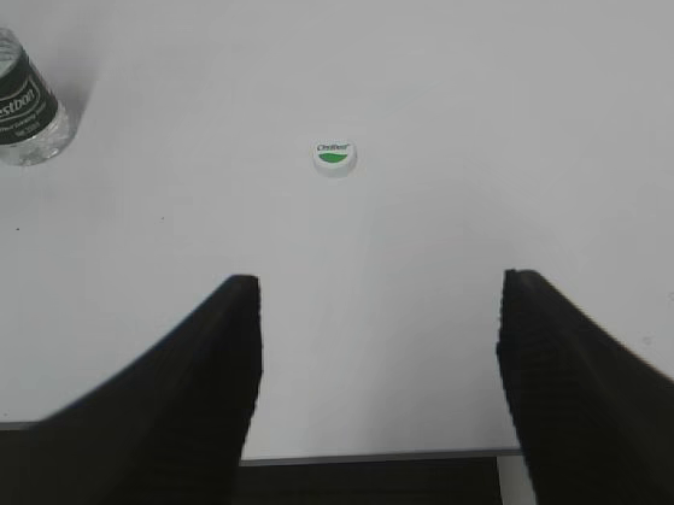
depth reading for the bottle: 436 mm.
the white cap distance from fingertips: 327 mm.
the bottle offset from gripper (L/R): Left 247 mm.
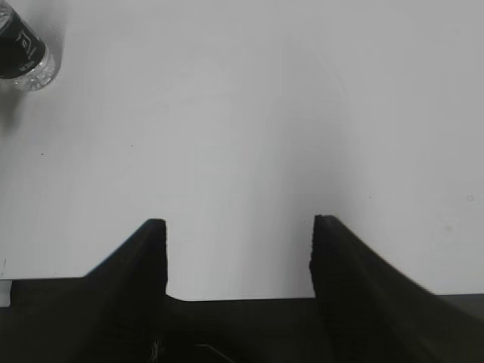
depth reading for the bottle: 401 mm.
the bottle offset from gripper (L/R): Left 222 mm.
